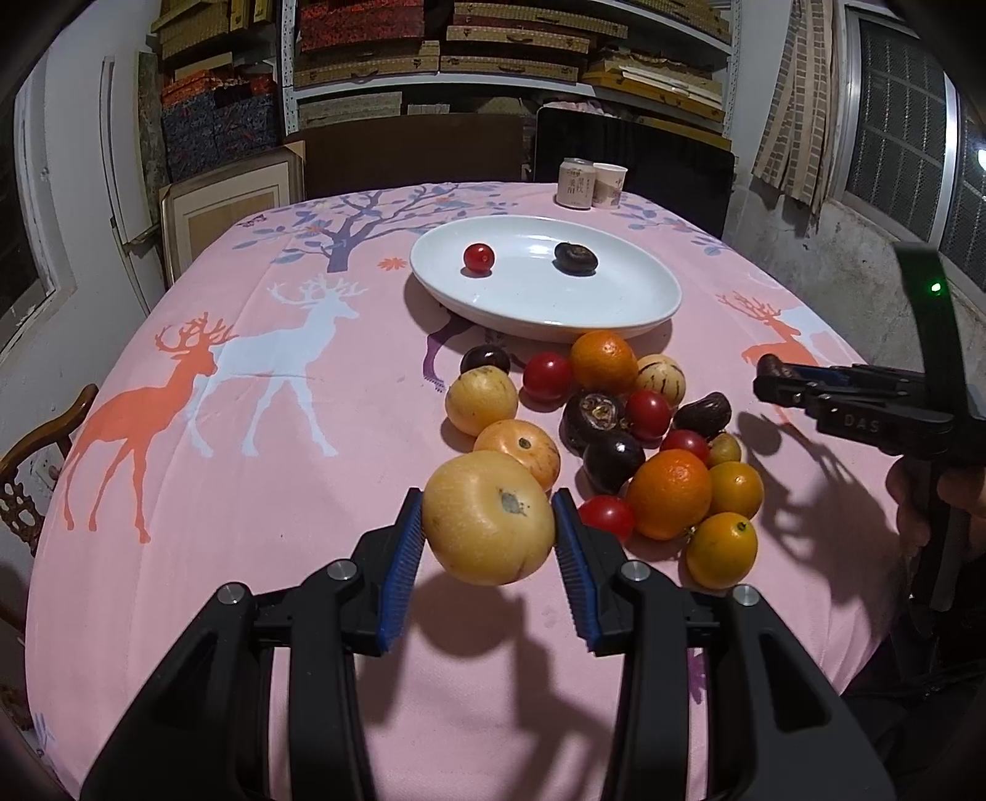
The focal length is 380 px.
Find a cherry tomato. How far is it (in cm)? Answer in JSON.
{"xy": [648, 413], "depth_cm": 21.3}
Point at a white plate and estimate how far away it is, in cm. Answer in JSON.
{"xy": [529, 299], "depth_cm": 32.8}
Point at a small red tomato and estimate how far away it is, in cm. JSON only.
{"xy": [607, 512], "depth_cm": 15.8}
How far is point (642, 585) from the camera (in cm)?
6.8
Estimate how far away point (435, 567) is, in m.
0.16
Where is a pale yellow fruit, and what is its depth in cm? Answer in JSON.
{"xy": [487, 521], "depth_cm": 10.0}
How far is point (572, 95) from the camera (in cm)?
112.1
